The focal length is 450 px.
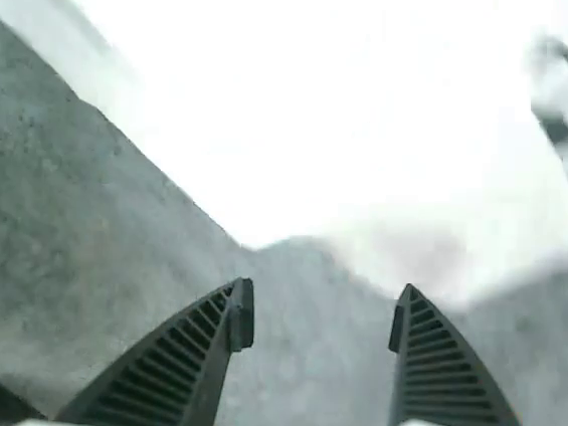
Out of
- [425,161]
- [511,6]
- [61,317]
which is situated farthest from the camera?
[61,317]

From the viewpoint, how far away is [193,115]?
0.541ft

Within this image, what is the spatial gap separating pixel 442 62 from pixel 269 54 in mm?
58

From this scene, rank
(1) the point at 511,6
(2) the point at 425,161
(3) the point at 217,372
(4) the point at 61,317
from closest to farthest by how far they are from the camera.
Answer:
(3) the point at 217,372 < (1) the point at 511,6 < (2) the point at 425,161 < (4) the point at 61,317

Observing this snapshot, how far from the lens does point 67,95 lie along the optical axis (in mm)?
164

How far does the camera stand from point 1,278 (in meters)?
0.204

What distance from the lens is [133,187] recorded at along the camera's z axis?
0.590 ft

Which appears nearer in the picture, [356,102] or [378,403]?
[356,102]

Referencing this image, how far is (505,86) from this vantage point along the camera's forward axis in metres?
0.157

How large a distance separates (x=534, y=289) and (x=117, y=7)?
196mm

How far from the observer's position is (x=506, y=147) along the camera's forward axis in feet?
0.546

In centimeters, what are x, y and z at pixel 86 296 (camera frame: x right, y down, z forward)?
(-9.0, 3.9, 20.8)

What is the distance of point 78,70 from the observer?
159 mm

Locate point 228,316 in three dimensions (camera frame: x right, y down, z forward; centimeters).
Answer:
(-1.5, 2.7, 11.8)

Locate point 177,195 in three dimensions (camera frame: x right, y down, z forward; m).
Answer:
(-0.043, -0.007, 0.181)

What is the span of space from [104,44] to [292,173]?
7.9cm

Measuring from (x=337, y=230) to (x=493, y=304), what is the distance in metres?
0.079

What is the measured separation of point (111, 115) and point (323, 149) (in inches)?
3.10

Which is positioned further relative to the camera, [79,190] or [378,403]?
[378,403]

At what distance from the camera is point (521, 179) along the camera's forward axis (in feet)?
0.564

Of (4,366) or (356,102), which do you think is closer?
(356,102)

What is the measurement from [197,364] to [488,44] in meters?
0.134

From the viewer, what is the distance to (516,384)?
224mm
